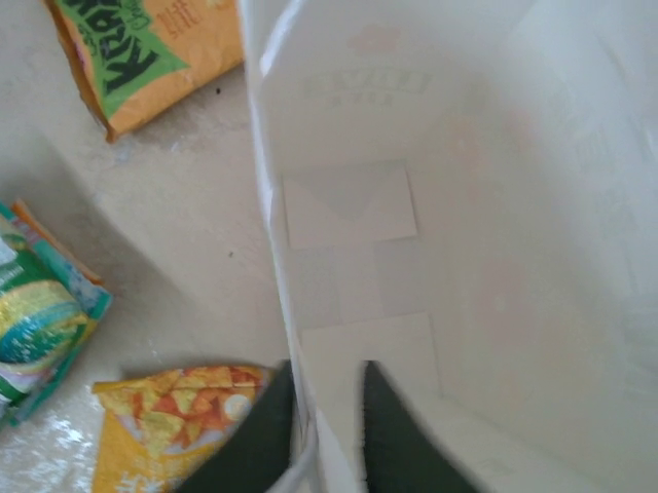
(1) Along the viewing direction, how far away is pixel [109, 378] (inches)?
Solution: 12.8
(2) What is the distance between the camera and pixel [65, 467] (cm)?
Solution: 31.6
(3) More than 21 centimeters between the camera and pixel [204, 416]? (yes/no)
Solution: yes
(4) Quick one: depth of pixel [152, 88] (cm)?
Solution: 32.0
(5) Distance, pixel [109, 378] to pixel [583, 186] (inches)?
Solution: 13.9
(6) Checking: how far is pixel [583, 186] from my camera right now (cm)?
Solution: 18.9
